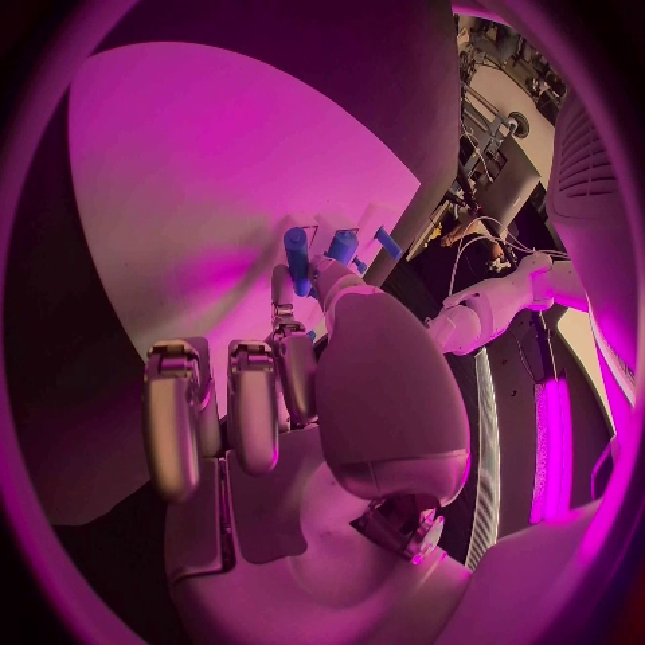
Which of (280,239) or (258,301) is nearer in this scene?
(280,239)

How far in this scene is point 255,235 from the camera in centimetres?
10.5

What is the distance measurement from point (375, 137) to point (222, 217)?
0.13 meters

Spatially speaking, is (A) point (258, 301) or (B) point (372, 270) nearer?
(A) point (258, 301)

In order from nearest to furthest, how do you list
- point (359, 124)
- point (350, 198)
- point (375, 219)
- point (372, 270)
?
point (359, 124) → point (350, 198) → point (375, 219) → point (372, 270)

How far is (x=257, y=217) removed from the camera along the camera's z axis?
96 millimetres

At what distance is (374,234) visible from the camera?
234 millimetres

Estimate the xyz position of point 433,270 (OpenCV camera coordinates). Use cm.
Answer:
(167.1, -58.5, 225.6)

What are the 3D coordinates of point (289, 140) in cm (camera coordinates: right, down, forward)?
(-1.4, -7.5, 7.5)

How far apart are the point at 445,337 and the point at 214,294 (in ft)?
1.29

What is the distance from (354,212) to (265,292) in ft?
0.36

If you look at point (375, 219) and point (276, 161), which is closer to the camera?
point (276, 161)

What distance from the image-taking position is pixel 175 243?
6.7 cm

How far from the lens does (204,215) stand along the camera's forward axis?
7.1 centimetres

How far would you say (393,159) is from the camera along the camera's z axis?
15.0cm

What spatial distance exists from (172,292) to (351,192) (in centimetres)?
15.1

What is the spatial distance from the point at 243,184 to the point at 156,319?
3.11 inches

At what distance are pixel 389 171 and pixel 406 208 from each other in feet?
0.57

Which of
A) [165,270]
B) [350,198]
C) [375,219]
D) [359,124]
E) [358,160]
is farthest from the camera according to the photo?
[375,219]

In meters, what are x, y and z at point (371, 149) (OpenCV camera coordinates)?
(0.045, -0.114, 0.121)

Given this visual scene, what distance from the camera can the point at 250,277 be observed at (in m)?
0.13

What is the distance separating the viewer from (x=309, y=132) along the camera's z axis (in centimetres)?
7.9

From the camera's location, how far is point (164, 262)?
0.07 metres
